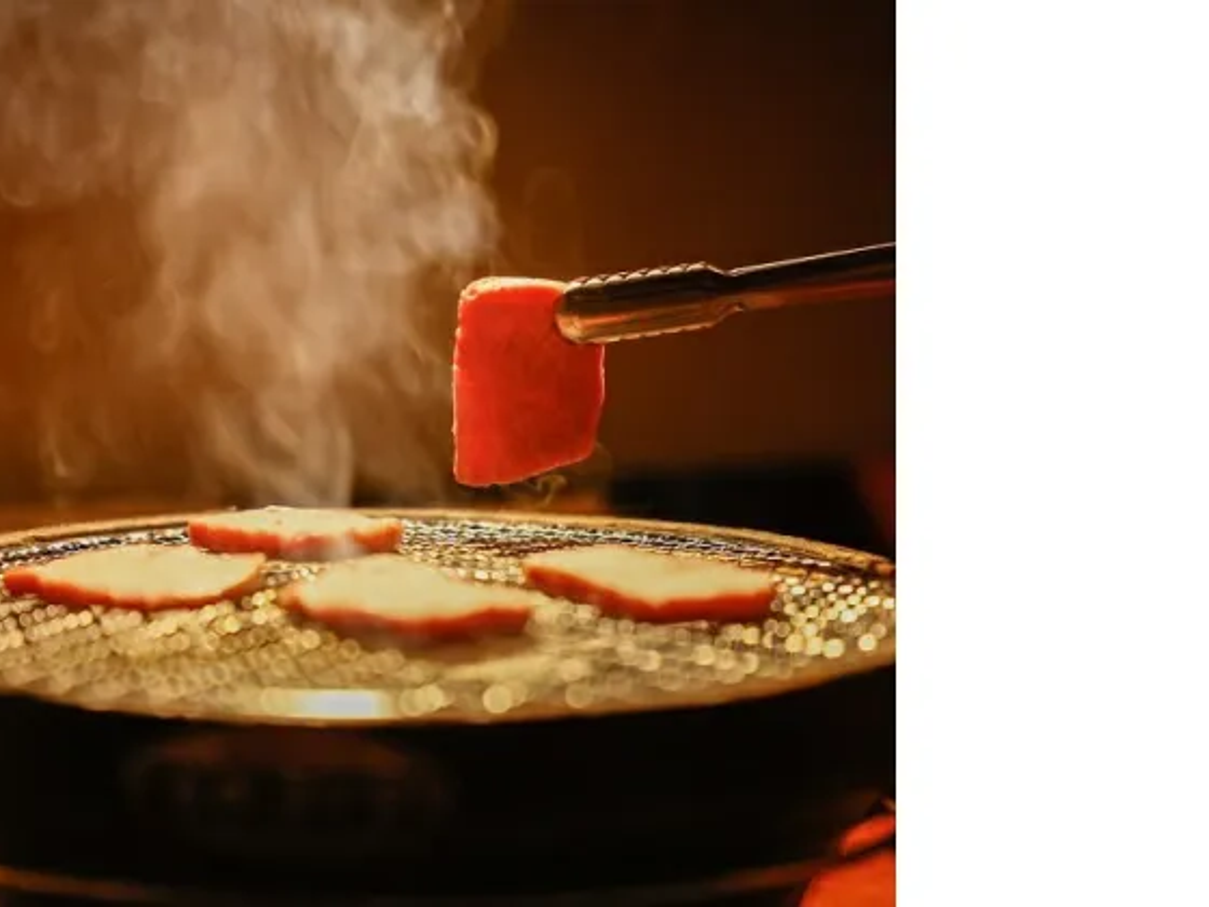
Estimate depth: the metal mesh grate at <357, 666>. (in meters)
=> roughly 0.602 m
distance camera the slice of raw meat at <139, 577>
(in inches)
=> roughly 25.6 in
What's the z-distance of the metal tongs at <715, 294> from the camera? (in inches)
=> roughly 24.6 in
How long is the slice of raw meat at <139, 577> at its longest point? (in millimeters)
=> roughly 70 mm
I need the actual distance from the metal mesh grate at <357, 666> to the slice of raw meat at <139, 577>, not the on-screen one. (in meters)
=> roughly 0.079 m
